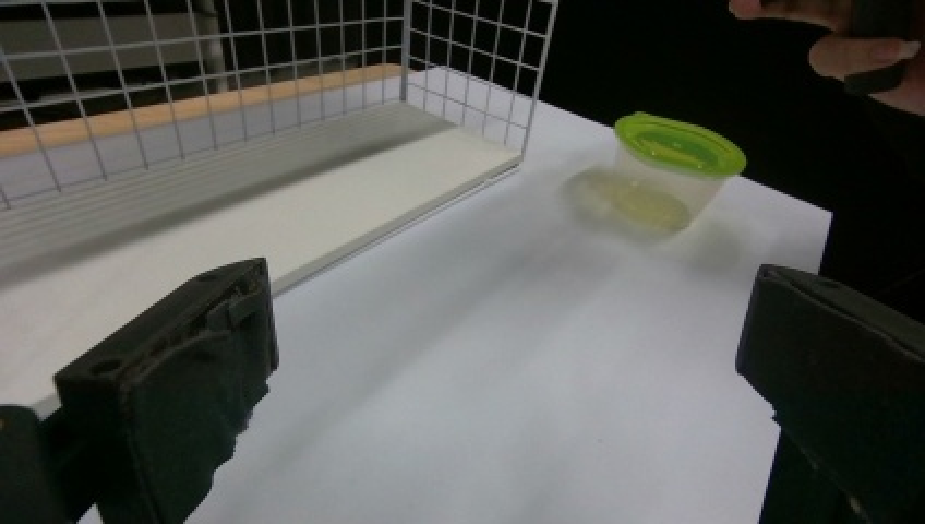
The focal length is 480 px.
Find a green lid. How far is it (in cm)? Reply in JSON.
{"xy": [679, 147], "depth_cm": 38.8}
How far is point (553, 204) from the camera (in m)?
0.40
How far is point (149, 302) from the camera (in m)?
0.23
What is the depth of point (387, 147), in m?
0.41
